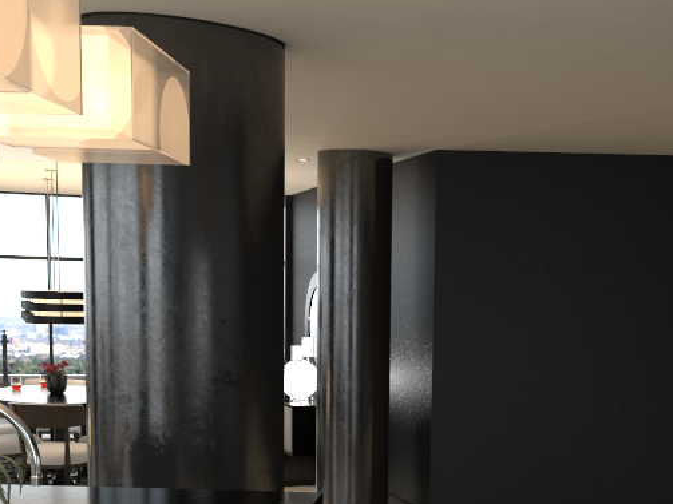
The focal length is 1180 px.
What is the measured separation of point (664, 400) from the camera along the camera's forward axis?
827cm

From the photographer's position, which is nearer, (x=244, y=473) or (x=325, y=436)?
(x=244, y=473)

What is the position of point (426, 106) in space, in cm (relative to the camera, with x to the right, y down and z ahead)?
(50, -79, 671)

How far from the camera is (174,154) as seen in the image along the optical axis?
10.8 feet

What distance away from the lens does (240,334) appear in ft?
16.2

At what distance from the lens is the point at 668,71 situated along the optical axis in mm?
5440

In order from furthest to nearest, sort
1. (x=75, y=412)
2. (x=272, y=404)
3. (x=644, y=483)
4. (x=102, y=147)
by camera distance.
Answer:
(x=75, y=412), (x=644, y=483), (x=272, y=404), (x=102, y=147)

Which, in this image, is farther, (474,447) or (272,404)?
(474,447)

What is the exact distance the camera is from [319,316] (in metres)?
8.87

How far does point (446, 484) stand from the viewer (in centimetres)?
843

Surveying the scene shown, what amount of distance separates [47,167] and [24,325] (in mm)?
3287

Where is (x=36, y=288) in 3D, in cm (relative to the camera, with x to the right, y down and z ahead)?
(-329, 44, 1366)

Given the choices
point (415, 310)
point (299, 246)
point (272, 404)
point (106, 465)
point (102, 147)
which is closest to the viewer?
point (102, 147)

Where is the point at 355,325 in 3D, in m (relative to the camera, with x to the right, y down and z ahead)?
(0.13, 0.53, 8.69)

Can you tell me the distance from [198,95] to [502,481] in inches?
178

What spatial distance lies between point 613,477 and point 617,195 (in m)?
2.02

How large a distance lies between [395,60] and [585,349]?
357 centimetres

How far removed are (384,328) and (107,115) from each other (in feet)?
19.7

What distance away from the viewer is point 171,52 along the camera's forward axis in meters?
4.84

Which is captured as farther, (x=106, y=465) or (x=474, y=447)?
(x=474, y=447)

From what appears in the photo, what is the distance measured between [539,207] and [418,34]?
3706 millimetres

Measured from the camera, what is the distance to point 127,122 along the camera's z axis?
2.93 m

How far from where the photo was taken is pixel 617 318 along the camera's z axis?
8337 mm
